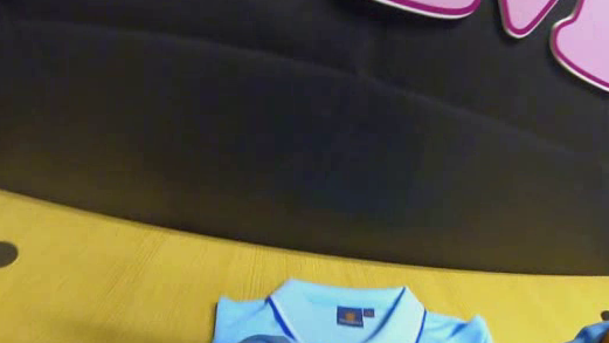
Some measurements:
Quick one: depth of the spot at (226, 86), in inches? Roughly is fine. It's roughly 12 inches from the lens.
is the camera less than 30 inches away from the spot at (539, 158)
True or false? True
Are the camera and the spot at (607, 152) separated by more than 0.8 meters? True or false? False
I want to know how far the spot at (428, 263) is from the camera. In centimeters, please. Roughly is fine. The spot at (428, 263) sits about 43 centimeters away.
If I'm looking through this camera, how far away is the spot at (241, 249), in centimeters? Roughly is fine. Its depth is about 41 centimeters.
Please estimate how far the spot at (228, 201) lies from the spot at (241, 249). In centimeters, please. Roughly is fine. I get 7 centimeters.
